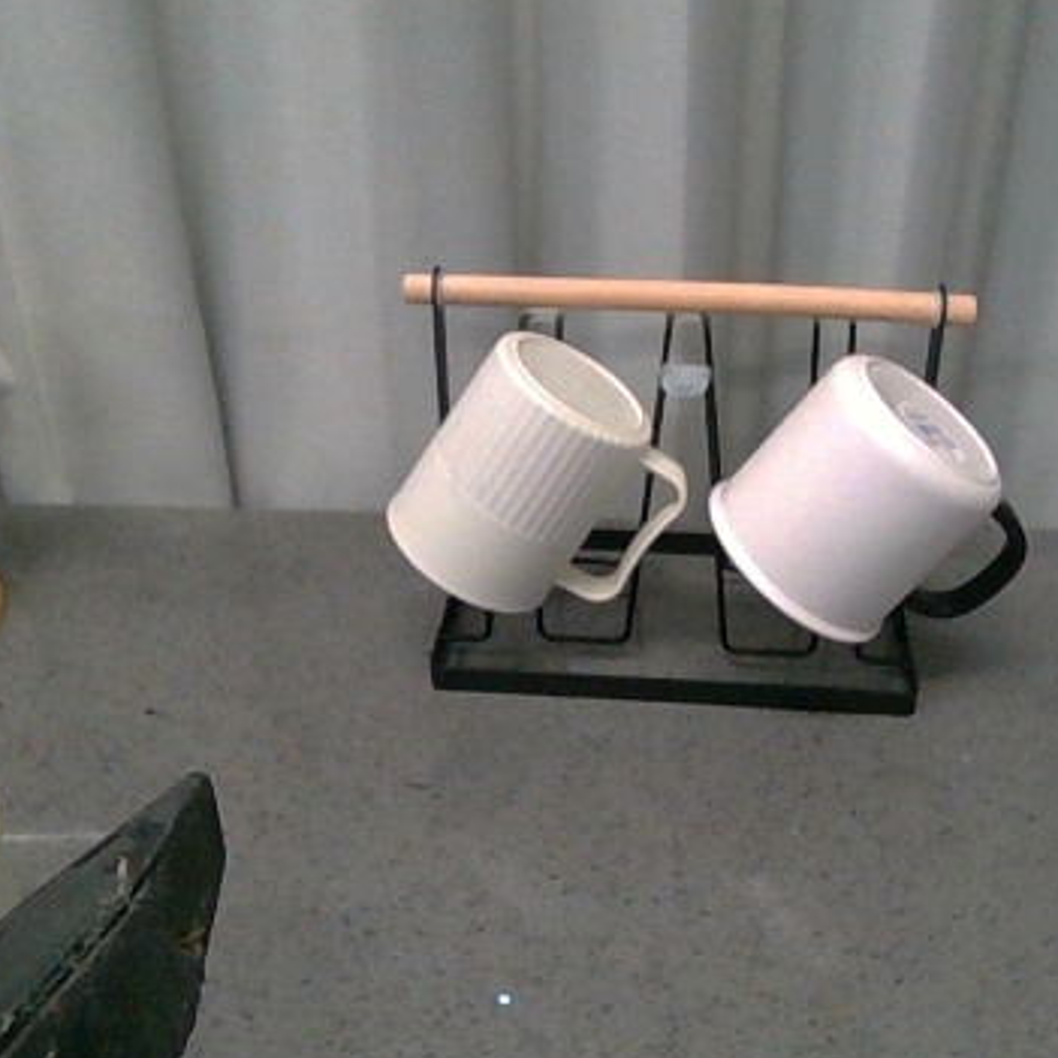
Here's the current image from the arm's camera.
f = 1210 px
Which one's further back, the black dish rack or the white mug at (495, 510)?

the black dish rack

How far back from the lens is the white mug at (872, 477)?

45.9 cm

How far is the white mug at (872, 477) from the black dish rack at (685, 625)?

17.1 cm

